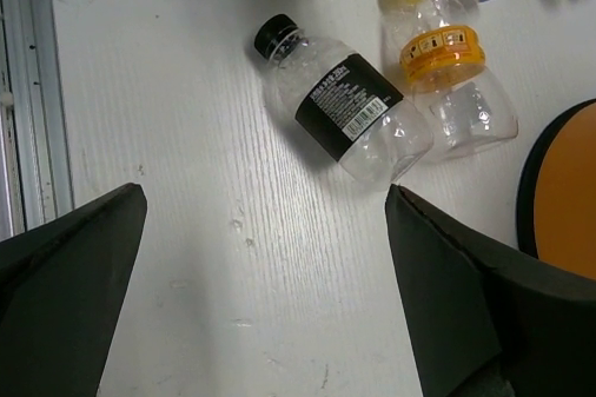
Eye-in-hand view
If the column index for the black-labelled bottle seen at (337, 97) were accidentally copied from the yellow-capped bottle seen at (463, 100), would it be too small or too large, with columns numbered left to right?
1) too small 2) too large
2

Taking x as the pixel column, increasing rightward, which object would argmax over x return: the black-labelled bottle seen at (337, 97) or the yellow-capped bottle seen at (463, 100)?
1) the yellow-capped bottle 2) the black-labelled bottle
1

